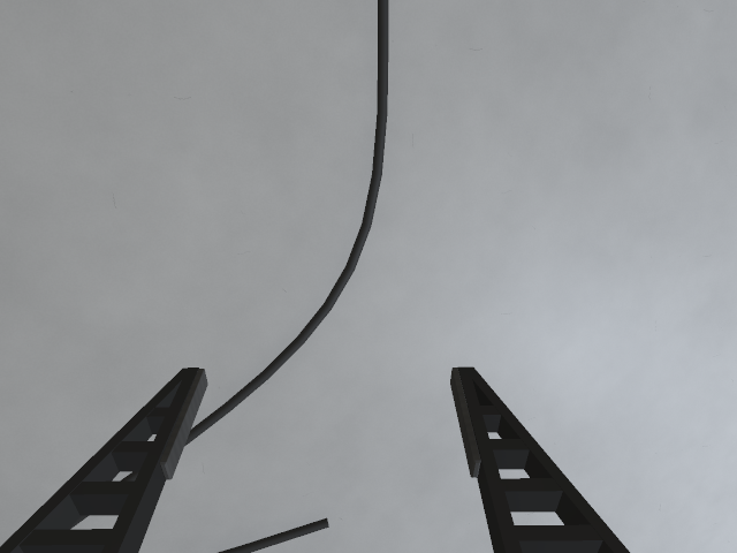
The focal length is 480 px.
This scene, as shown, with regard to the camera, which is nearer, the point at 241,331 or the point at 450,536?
the point at 241,331

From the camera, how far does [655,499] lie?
14.57 inches

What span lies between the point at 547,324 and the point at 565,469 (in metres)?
0.11

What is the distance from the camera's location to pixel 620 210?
30.3 cm

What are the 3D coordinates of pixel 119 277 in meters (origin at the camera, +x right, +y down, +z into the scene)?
(-0.124, 0.000, 0.238)

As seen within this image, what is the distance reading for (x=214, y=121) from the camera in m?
0.23

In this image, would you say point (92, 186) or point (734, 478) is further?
point (734, 478)

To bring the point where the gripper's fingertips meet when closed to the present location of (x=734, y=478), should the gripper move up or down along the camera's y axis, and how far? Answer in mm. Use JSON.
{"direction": "down", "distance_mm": 133}

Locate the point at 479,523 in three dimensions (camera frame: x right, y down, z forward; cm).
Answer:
(7.7, 17.1, 33.2)

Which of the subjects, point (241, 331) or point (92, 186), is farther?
point (241, 331)

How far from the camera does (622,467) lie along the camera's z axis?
0.35 metres

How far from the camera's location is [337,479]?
0.30 meters

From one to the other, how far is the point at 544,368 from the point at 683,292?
114mm

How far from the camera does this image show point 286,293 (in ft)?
0.86

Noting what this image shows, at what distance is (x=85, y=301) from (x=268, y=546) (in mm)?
177

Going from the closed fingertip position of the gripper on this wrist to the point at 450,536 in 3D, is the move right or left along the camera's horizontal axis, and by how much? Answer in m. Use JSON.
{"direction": "right", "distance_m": 0.068}

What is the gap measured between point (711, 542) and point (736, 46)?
0.38 metres

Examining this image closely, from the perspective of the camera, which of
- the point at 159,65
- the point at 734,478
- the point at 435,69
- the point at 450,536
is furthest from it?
the point at 734,478

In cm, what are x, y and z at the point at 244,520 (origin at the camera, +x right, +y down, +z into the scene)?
(-7.4, 14.5, 28.6)

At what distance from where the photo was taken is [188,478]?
0.889 feet

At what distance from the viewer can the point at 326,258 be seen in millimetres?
263

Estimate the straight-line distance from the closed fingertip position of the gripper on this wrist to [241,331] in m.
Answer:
0.13

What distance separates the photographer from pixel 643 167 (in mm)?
300

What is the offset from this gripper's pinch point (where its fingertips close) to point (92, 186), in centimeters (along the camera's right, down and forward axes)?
(-11.8, -7.3, 8.1)

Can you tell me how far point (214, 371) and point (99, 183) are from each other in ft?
0.36

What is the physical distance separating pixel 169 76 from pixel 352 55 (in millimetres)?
89

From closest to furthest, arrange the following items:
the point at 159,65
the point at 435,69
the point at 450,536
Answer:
the point at 159,65 → the point at 435,69 → the point at 450,536
